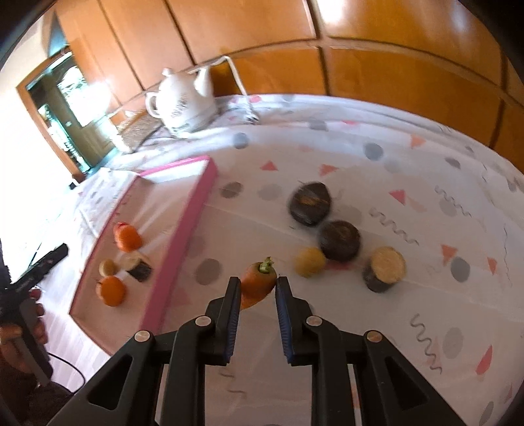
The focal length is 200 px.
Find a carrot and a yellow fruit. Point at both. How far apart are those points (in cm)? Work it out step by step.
Carrot: at (258, 282), depth ≈ 12.0 cm
Yellow fruit: at (309, 262), depth ≈ 16.9 cm
Offset in the image plane ≈ 4.5 cm
Depth offset = 16.9 - 12.0 = 4.9 cm
Total distance = sqrt(offset in the image plane^2 + depth offset^2) = sqrt(4.5^2 + 4.9^2) = 6.7 cm
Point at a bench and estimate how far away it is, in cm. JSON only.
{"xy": [376, 344], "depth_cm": 5.6}
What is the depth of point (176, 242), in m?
0.215
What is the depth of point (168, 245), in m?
0.201
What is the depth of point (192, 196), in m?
0.245
